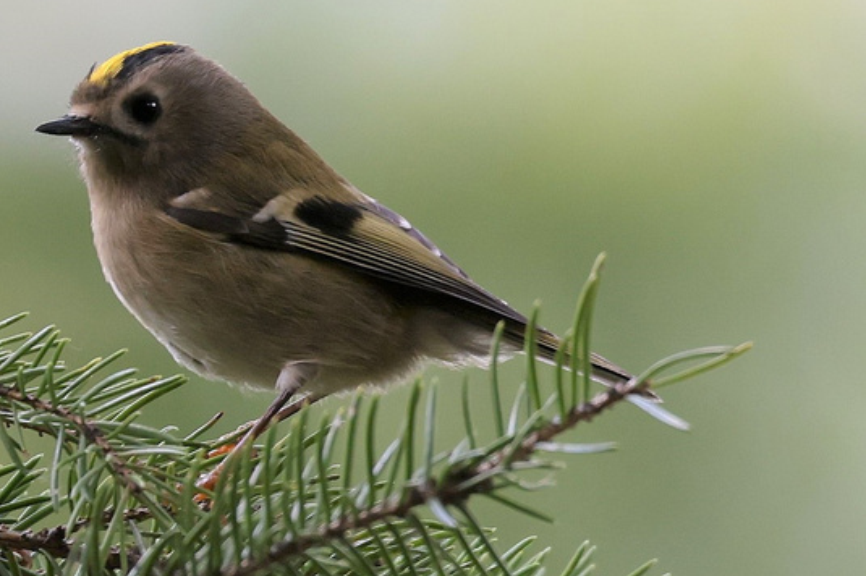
The range from the camera to the bird is 12.9 in.
From where the picture was taken, the point at <368, 311> is about 12.6 in away.
From where the picture was taken, the point at <649, 101> is about 15.9 in away.
